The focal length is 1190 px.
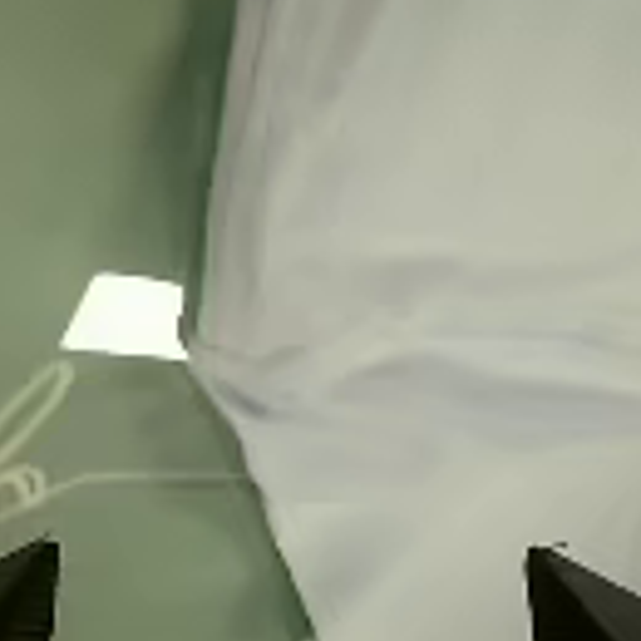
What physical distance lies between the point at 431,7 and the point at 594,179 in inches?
2.35

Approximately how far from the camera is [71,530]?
0.24m

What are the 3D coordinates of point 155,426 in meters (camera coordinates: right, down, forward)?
(-0.033, 0.021, 0.233)

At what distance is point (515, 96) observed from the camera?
21.6cm

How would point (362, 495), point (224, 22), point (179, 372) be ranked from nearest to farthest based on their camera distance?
point (224, 22) < point (179, 372) < point (362, 495)

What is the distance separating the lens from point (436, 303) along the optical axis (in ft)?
0.79

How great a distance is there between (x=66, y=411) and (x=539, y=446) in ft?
0.40

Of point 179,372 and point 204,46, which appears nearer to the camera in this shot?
point 204,46

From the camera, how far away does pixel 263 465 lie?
9.93 inches

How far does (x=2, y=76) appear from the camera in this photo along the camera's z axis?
17.5 centimetres

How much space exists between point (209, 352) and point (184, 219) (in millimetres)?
32

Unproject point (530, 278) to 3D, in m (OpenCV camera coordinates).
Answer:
(0.044, -0.009, 0.249)

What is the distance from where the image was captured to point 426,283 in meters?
0.24

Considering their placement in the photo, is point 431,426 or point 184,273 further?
point 431,426

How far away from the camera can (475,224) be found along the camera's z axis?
233 mm

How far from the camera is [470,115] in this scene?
8.45 inches

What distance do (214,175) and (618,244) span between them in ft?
0.32

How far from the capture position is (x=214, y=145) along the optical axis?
0.20 m

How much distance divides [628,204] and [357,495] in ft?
0.29

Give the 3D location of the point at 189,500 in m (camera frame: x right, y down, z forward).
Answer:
(-0.028, 0.038, 0.251)

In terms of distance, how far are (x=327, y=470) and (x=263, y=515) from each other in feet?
0.06

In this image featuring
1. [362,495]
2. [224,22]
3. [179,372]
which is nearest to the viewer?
[224,22]

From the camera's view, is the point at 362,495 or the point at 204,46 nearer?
the point at 204,46
